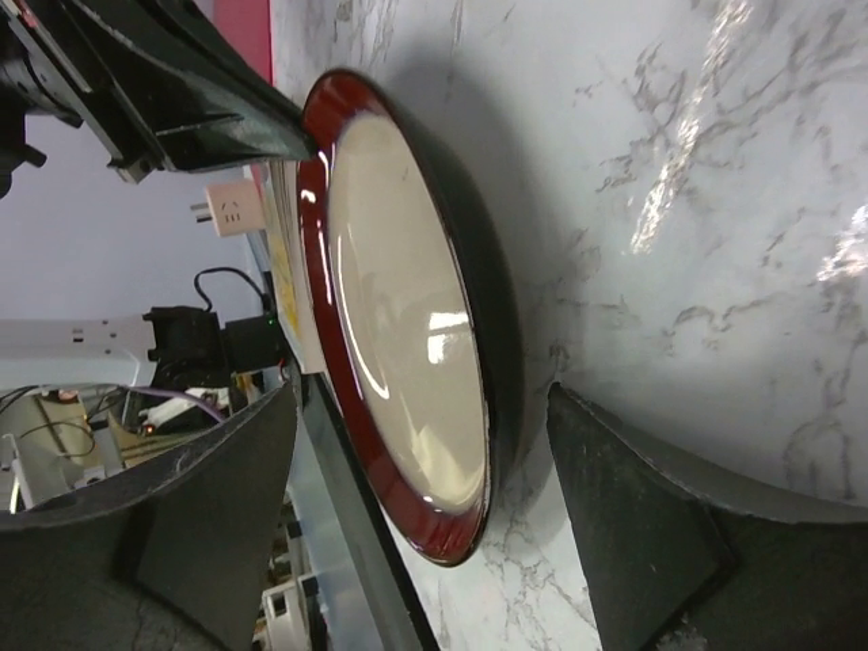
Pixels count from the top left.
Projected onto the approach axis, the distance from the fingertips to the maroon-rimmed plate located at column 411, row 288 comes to 3.0 in.
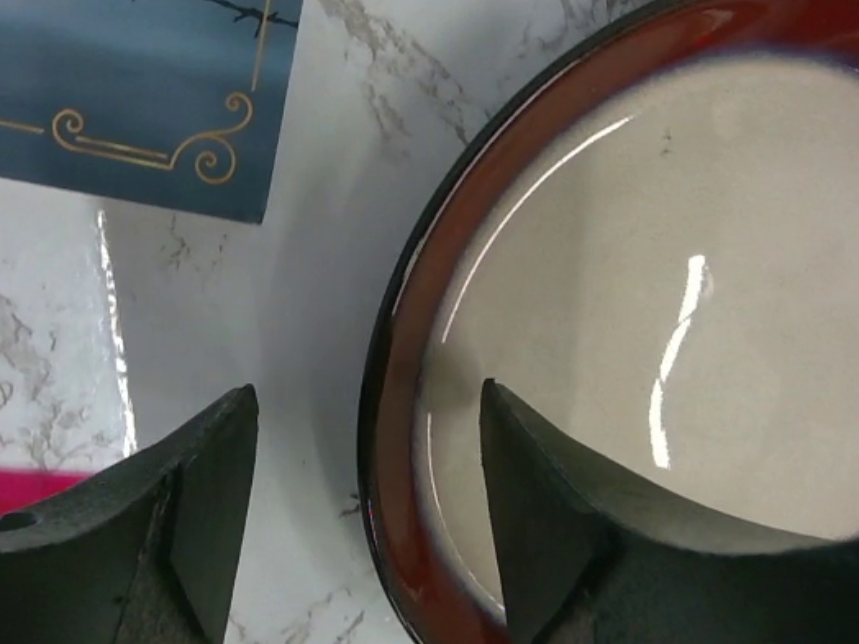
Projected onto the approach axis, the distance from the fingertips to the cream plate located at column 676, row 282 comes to 1.2 in.
